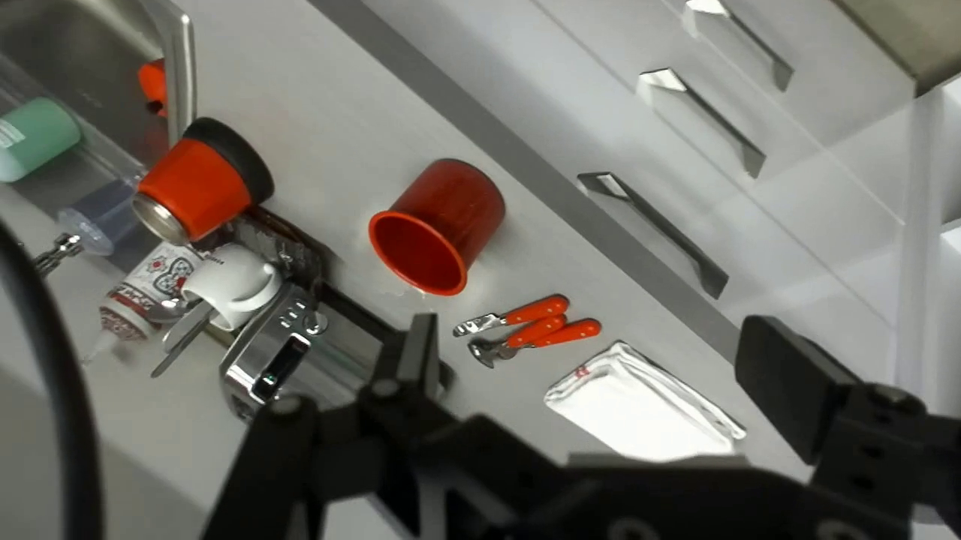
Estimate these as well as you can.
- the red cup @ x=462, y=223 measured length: 11 cm.
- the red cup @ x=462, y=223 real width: 8 cm.
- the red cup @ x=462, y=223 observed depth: 42 cm.
